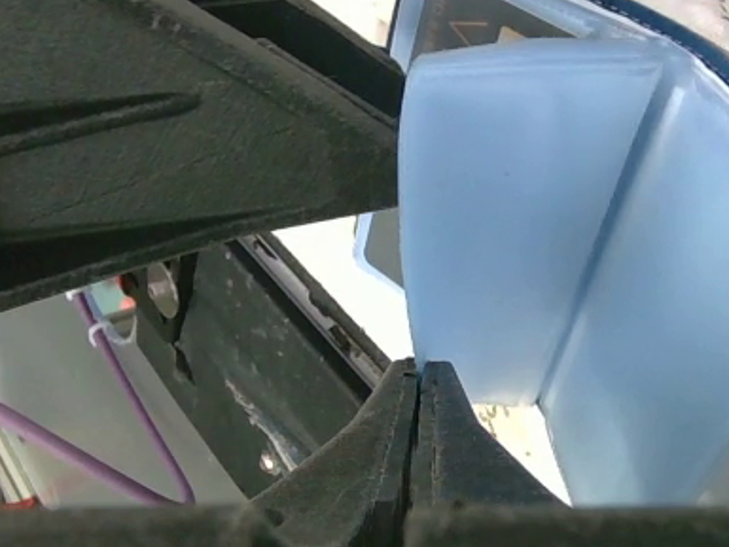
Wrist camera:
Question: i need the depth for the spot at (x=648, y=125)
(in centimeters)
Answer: 12.0 cm

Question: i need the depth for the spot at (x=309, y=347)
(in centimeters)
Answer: 30.2 cm

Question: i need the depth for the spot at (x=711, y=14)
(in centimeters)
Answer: 13.8 cm

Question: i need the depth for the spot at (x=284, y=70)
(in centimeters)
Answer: 11.4 cm

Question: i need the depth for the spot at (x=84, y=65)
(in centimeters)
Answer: 11.0 cm

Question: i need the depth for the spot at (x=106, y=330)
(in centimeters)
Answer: 47.9 cm

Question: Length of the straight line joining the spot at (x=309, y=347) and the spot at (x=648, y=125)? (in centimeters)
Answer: 20.1 cm

